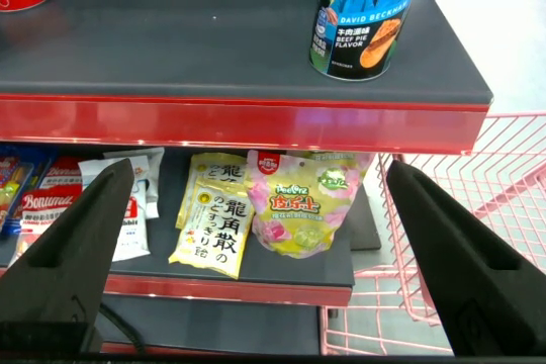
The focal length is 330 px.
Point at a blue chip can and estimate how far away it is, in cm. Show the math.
Pixel: (357, 24)
Edges: (311, 40), (396, 40)
Apparent size = 396 - 311 = 85 px
True size: about 6.2 cm
Distance from the camera = focal length * true size / apparent size = 330 * 6.2 / 85 = 24.1 cm
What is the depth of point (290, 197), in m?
0.542
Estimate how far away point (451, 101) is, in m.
0.256
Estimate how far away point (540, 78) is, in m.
1.613
